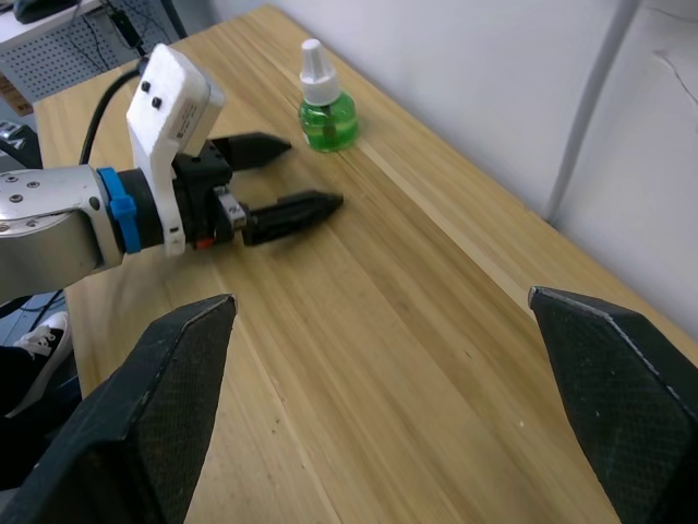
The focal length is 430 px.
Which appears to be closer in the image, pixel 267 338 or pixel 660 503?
pixel 660 503

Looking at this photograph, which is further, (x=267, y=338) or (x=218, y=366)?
(x=267, y=338)

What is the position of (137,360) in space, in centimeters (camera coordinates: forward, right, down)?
(6.8, -3.4, 1.6)

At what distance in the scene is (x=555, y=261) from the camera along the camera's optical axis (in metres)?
0.256

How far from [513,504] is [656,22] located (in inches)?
8.43

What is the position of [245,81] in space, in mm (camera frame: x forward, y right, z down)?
(433, -105, -183)

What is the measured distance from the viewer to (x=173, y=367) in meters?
0.068

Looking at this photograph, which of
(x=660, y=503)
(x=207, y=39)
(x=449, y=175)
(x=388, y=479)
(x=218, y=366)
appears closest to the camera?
(x=660, y=503)

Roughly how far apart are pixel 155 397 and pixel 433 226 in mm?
240

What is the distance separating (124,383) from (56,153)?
1.448 feet

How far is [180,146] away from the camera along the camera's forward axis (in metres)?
0.245

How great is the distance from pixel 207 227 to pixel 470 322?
0.564 ft

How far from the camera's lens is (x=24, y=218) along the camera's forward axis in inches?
8.56

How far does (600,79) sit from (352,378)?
7.81 inches

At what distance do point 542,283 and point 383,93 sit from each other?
231mm

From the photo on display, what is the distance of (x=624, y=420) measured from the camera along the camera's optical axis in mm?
68

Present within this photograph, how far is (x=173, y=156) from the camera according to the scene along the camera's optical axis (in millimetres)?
245

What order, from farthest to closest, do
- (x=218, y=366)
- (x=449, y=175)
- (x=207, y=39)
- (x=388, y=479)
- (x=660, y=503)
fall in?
(x=207, y=39) > (x=449, y=175) > (x=388, y=479) > (x=218, y=366) > (x=660, y=503)

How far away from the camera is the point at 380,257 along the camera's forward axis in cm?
27.5

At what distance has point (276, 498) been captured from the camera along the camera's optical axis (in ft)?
0.679

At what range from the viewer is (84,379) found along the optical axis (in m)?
0.259

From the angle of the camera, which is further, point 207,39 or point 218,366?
point 207,39

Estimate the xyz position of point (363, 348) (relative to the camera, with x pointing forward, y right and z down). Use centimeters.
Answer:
(24.2, 0.8, 5.0)
